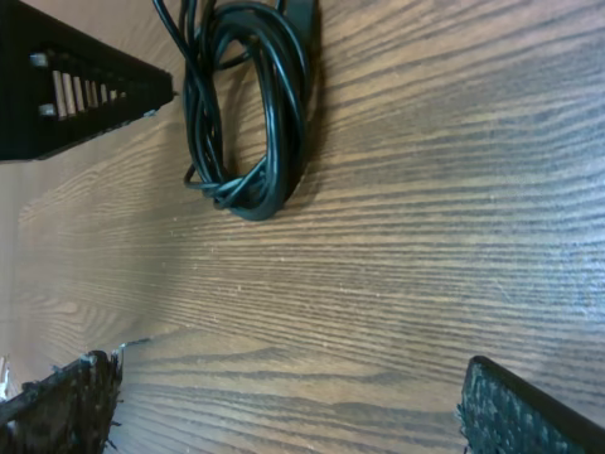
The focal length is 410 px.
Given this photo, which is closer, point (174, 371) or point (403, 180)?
point (403, 180)

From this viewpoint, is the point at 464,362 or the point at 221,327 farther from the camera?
the point at 221,327

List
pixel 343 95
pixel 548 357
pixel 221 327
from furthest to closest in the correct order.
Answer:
pixel 221 327
pixel 343 95
pixel 548 357

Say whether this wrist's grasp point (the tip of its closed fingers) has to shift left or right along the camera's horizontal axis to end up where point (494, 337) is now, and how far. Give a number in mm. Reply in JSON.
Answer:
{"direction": "right", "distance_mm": 66}

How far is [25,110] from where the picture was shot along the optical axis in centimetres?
17.0

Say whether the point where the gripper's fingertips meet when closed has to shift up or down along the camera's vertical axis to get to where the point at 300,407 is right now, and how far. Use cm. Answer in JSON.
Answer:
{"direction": "down", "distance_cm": 5.4}

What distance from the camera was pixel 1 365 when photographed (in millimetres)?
766

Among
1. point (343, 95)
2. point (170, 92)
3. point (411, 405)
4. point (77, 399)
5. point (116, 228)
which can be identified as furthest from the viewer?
point (116, 228)

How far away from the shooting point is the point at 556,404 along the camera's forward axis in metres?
0.070

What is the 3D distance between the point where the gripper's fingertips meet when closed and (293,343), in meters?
0.115

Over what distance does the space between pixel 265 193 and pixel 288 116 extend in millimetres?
39

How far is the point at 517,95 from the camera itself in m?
0.137

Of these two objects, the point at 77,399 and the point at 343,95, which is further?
the point at 343,95

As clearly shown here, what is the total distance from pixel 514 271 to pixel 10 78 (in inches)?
8.11

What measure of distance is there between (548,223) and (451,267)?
3.5 centimetres

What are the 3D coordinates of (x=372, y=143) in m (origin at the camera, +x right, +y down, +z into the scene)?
(0.031, -0.037, 0.180)

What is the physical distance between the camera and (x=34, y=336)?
2.068 ft

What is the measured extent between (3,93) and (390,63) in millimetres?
161

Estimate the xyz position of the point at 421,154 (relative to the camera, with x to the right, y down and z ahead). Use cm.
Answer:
(4.7, -2.9, 16.2)

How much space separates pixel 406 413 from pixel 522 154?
104mm

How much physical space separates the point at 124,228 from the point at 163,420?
17.7 cm

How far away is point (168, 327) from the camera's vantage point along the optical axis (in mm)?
306

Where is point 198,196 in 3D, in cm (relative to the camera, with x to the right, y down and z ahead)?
(-7.3, -2.2, 28.7)

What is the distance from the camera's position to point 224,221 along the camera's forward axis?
0.853ft

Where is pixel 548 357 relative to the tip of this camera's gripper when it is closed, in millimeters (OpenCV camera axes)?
(77, 5, 30)

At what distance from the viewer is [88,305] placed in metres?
0.447

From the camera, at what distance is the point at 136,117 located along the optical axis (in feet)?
0.701
